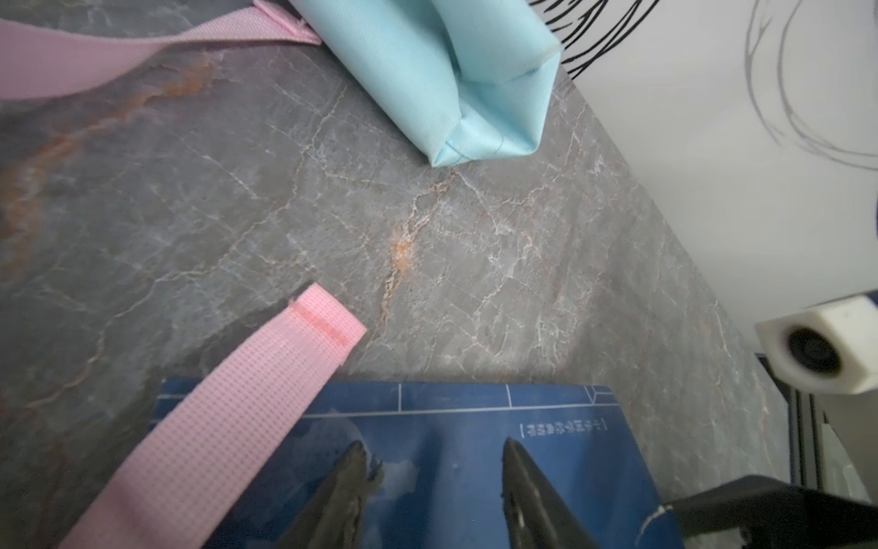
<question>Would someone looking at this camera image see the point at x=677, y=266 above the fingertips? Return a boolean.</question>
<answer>True</answer>
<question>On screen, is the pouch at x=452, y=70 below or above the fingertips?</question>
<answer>Above</answer>
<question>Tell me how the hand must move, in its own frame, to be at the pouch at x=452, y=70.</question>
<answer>Right 1.0 centimeters, then up 10.5 centimeters, then forward 10.7 centimeters</answer>
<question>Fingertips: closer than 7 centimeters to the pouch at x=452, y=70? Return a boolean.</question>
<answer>False</answer>
